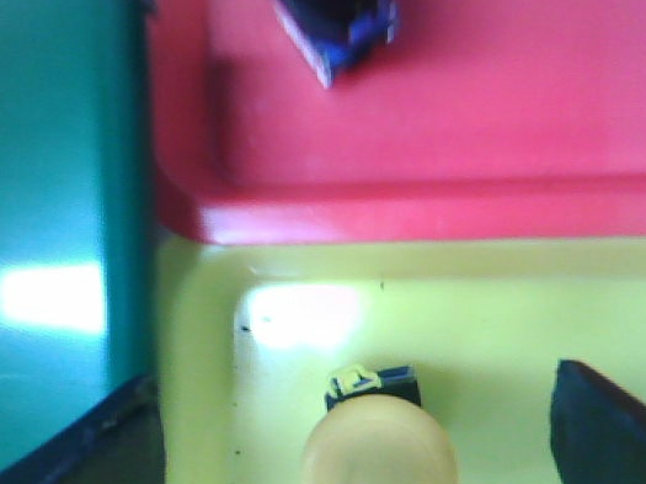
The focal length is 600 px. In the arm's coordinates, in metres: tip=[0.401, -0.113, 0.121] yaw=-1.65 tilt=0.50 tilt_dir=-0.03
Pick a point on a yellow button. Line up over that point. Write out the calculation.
Yellow button: at (380, 474)
Spot straight below the gripper: (368, 402)
Gap right in the picture ≈ 0.002 m
Gap up in the picture ≈ -0.016 m
Picture right, in the arm's axes = (cos(yaw), sin(yaw)) = (cos(-1.65), sin(-1.65)) = (-0.079, -0.997)
Picture up, in the arm's axes = (-sin(yaw), cos(yaw)) = (0.997, -0.079)
Move = gap right × picture right + gap up × picture up = 0.002 × (-0.079, -0.997) + (-0.016) × (0.997, -0.079) = (-0.016, -0.001) m
Target = tip + move = (0.401, -0.113) + (-0.016, -0.001) = (0.385, -0.114) m
Distance to move = √((-0.016)² + (-0.001)²) = 0.016 m
Lined up to begin with (within 0.02 m)? 0.016 < 0.02, so yes
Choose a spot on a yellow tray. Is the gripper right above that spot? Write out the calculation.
Yellow tray: at (484, 314)
Spot straight below the gripper: (368, 402)
Gap right in the picture ≈ 0.040 m
Gap up in the picture ≈ 0.023 m
Picture right, in the arm's axes = (cos(yaw), sin(yaw)) = (cos(-1.65), sin(-1.65)) = (-0.079, -0.997)
Picture up, in the arm's axes = (-sin(yaw), cos(yaw)) = (0.997, -0.079)
Move = gap right × picture right + gap up × picture up = 0.040 × (-0.079, -0.997) + 0.023 × (0.997, -0.079) = (0.020, -0.042) m
Target = tip + move = (0.401, -0.113) + (0.020, -0.042) = (0.421, -0.155) m
Distance to move = √(0.020² + (-0.042)²) = 0.047 m
Lined up (within 0.02 m)? 0.047 ≥ 0.02, so no
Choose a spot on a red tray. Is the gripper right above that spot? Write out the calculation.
Red tray: at (553, 101)
Spot straight below the gripper: (368, 402)
Gap right in the picture ≈ 0.067 m
Gap up in the picture ≈ 0.097 m
Picture right, in the arm's axes = (cos(yaw), sin(yaw)) = (cos(-1.65), sin(-1.65)) = (-0.079, -0.997)
Picture up, in the arm's axes = (-sin(yaw), cos(yaw)) = (0.997, -0.079)
Move = gap right × picture right + gap up × picture up = 0.067 × (-0.079, -0.997) + 0.097 × (0.997, -0.079) = (0.091, -0.074) m
Target = tip + move = (0.401, -0.113) + (0.091, -0.074) = (0.492, -0.187) m
Distance to move = √(0.091² + (-0.074)²) = 0.117 m
Lined up (within 0.02 m)? 0.117 ≥ 0.02, so no
